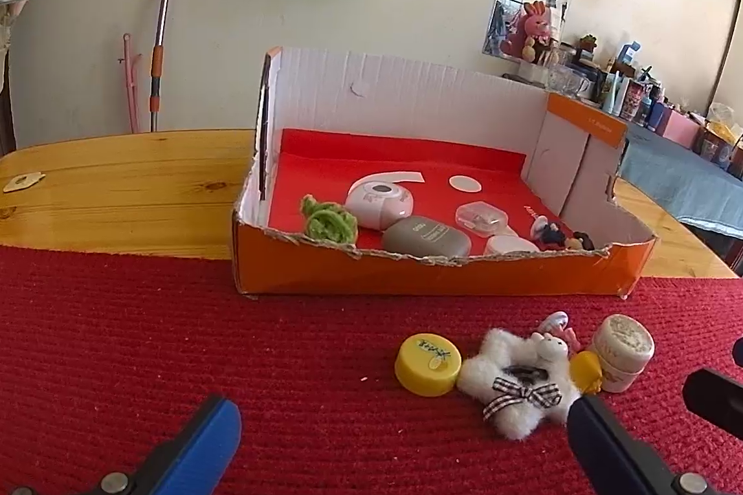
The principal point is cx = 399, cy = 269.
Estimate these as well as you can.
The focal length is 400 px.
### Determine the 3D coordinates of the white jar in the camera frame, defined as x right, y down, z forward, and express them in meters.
(0.116, 0.040, 0.184)

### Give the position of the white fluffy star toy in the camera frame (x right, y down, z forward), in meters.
(0.051, 0.046, 0.171)

